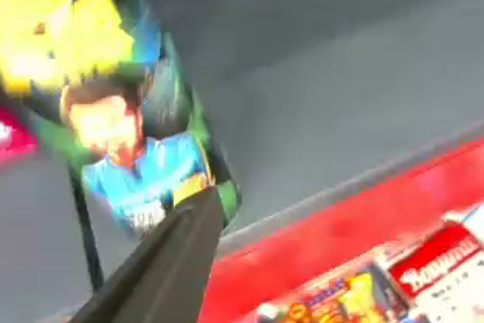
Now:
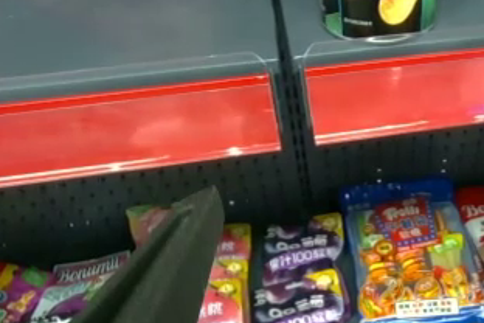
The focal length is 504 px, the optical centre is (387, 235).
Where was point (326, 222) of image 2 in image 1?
hidden
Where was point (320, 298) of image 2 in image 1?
out of view
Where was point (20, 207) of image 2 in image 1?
out of view
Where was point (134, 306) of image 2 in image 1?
on the gripper
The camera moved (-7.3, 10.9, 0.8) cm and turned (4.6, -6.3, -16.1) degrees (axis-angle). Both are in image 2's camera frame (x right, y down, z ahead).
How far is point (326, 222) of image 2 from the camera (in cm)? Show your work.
Same point in image 1: hidden, so can't triangulate
Estimated depth ≈ 70.0 cm
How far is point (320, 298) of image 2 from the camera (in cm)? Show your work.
Same point in image 1: out of view, so can't triangulate
Estimated depth ≈ 63.2 cm
